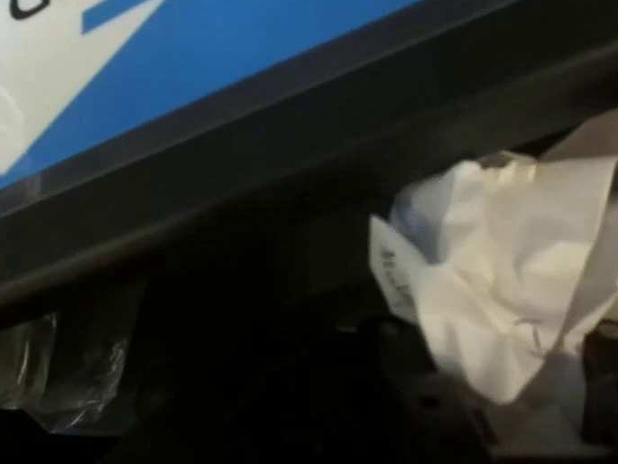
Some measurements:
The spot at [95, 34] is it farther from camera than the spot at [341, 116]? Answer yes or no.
yes
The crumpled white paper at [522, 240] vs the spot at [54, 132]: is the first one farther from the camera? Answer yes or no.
no
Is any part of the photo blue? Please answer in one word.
Yes
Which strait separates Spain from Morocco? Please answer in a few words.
The Strait of Gibraltar
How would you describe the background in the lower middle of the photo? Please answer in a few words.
A very dark, shadowy area
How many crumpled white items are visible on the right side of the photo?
There is one crumpled white item on the right side.
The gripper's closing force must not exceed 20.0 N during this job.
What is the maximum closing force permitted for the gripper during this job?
The maximum permitted closing force is 20.0 N.
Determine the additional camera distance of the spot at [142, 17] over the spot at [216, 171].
2.0 centimetres
